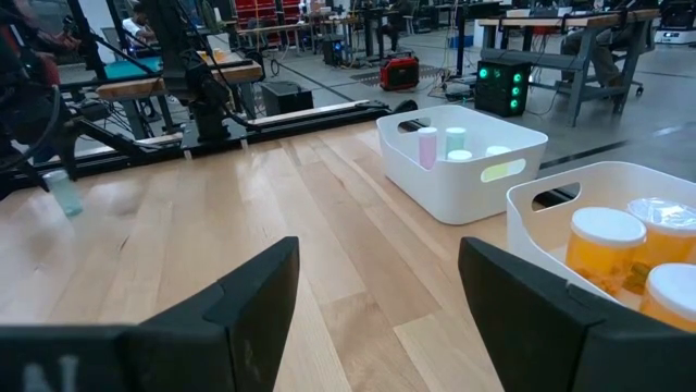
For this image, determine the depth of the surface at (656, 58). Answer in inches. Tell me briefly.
I'd say 171 inches.
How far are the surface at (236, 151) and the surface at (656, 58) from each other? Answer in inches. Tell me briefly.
I get 225 inches.
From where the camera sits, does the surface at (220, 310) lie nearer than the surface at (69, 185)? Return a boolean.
true
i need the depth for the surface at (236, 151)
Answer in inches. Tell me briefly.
Roughly 27 inches.
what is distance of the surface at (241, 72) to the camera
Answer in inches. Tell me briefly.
Roughly 55 inches from the viewpoint.
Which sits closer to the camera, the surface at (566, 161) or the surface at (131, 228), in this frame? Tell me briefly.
Should be the surface at (131, 228).
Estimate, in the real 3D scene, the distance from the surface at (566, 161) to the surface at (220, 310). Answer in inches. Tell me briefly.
It comes to 96 inches.
